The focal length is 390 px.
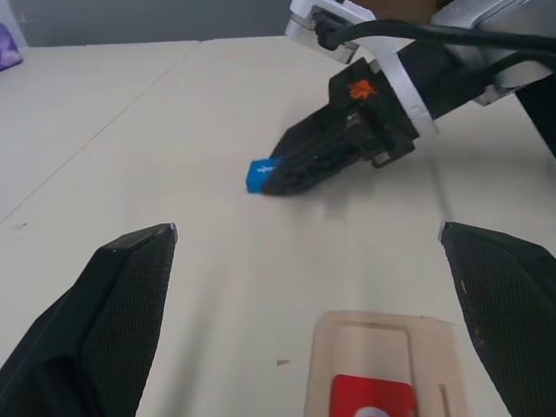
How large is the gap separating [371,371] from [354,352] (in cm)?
1.2

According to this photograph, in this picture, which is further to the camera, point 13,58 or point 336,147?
point 13,58

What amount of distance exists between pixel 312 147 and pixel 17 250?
0.223 m

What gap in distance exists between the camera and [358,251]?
24.3 cm

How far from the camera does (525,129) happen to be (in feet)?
1.113

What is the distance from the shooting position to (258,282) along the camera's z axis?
0.231m

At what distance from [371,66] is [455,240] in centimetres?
16.0

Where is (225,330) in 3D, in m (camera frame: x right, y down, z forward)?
(-0.027, 0.064, 0.207)

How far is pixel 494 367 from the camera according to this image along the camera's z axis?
0.081m

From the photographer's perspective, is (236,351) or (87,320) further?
(236,351)

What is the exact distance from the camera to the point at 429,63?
210 mm

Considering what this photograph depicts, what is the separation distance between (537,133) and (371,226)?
195 mm

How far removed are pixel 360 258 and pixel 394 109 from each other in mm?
90

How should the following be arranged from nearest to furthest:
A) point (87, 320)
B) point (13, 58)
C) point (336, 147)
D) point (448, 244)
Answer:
point (87, 320) → point (448, 244) → point (336, 147) → point (13, 58)

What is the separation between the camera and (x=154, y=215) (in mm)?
292

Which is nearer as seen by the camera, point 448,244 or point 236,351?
point 448,244

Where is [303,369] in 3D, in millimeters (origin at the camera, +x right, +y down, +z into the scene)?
(12, 76, 186)

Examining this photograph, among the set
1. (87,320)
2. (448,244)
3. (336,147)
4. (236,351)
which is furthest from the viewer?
(336,147)

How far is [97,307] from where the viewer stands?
6.4cm

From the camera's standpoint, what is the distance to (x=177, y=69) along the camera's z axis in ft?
1.848

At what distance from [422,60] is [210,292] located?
6.93 inches

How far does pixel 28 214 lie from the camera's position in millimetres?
311

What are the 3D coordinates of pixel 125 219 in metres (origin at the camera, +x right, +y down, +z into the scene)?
(-0.114, 0.009, 0.293)
